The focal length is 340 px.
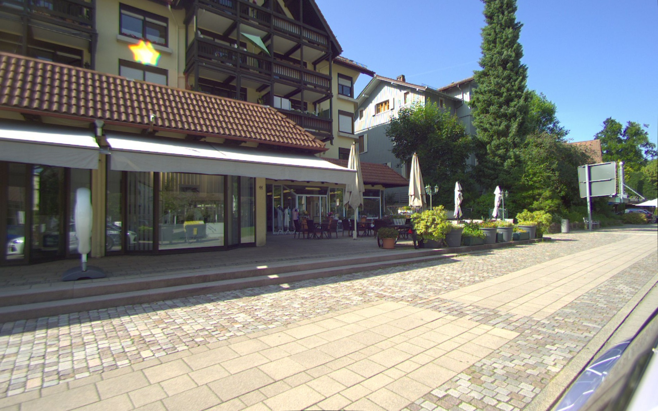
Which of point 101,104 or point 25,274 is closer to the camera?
point 25,274

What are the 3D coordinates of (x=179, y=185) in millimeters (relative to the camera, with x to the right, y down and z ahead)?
(-4152, -458, 9743)

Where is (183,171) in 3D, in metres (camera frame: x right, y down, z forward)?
(-2.78, -0.57, 6.70)

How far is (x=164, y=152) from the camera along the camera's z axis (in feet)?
21.4

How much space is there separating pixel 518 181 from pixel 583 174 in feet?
15.7

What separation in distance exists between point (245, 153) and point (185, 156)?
2384mm

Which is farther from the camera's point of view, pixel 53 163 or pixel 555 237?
pixel 555 237

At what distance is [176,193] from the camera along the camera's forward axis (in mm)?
9893

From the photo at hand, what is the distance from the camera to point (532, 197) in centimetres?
2080

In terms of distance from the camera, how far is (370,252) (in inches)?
401

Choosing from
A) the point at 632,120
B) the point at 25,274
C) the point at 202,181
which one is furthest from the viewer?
the point at 632,120

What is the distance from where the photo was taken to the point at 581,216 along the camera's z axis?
23.4m

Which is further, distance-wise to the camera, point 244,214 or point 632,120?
point 632,120

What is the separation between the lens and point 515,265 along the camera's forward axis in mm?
8854

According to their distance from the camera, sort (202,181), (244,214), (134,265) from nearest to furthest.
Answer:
(134,265), (202,181), (244,214)

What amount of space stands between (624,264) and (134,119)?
12.5 m

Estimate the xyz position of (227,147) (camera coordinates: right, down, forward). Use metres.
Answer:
(-2.59, -1.38, 9.11)

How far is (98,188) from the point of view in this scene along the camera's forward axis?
8368 mm

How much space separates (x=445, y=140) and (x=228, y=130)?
60.4 ft

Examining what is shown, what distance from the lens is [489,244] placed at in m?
12.5

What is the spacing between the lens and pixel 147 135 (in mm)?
8254

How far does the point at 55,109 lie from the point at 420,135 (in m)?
22.7

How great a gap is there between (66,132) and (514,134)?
2449 centimetres
